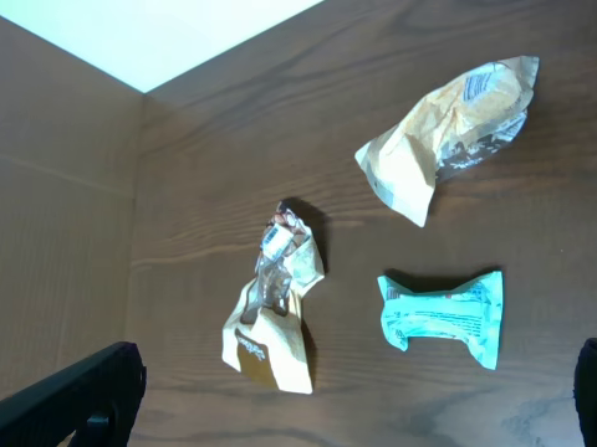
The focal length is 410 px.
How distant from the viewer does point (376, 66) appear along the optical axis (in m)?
0.512

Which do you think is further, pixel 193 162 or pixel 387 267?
pixel 193 162

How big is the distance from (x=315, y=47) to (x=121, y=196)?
0.424 metres

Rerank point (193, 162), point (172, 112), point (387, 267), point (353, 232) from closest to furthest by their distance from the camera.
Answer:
point (387, 267) < point (353, 232) < point (193, 162) < point (172, 112)

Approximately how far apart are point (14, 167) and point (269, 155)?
1.206 feet

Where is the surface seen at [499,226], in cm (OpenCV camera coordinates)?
(20.0, 0.3, 38.6)

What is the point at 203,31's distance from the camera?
660mm

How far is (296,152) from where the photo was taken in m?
0.558

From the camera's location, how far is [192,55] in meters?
0.715

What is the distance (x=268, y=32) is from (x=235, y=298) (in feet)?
1.365

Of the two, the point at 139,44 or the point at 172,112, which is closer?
the point at 139,44

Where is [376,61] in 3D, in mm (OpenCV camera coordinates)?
(101, -209, 514)

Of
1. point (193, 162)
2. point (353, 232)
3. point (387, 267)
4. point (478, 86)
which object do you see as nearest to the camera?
point (478, 86)

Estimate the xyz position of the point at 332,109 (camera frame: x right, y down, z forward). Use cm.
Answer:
(4.6, -15.2, 53.8)

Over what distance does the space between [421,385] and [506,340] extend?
0.317 feet

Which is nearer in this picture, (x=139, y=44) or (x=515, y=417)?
(x=515, y=417)

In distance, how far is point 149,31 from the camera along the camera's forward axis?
0.663 meters

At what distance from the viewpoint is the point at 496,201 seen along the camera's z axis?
0.392 meters

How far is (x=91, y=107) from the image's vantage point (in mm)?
725

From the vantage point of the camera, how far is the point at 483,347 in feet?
1.173

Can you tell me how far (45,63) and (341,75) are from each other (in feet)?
1.580

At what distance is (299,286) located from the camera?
0.483 meters

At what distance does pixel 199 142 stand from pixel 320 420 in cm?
46.5
